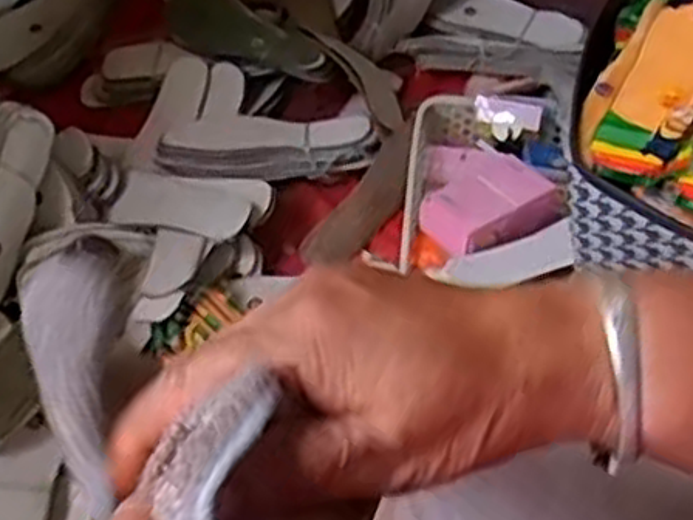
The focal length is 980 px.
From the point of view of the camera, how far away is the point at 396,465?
0.27 m

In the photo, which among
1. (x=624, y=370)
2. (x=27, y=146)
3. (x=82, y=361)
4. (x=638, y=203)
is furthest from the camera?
(x=27, y=146)

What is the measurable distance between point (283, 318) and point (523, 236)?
0.64 meters

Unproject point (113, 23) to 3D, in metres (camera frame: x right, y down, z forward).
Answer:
(-0.312, -0.317, 1.327)

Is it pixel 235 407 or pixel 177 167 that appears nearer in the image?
pixel 235 407

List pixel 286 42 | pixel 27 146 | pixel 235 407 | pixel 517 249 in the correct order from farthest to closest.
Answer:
1. pixel 286 42
2. pixel 27 146
3. pixel 517 249
4. pixel 235 407

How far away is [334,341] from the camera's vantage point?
10.34 inches

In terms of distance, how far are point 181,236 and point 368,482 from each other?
2.454ft

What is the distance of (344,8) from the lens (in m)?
1.31

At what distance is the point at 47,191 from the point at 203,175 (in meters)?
0.16

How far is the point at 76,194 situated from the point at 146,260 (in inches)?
4.72

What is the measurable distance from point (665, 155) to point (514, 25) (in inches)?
23.33

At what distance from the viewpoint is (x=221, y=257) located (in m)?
1.00

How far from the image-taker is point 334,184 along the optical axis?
1.08 m

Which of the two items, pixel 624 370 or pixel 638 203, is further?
pixel 638 203

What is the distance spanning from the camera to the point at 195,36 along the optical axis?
1.18 metres

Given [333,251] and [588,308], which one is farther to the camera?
[333,251]

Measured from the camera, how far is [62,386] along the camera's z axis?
0.34 meters

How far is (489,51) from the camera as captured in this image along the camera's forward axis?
3.684 feet

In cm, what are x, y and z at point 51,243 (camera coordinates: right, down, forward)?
(-28.6, -1.6, 97.8)

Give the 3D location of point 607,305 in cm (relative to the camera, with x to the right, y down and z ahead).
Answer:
(7.5, 1.3, 28.2)

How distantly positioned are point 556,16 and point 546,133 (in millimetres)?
245

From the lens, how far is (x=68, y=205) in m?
1.03
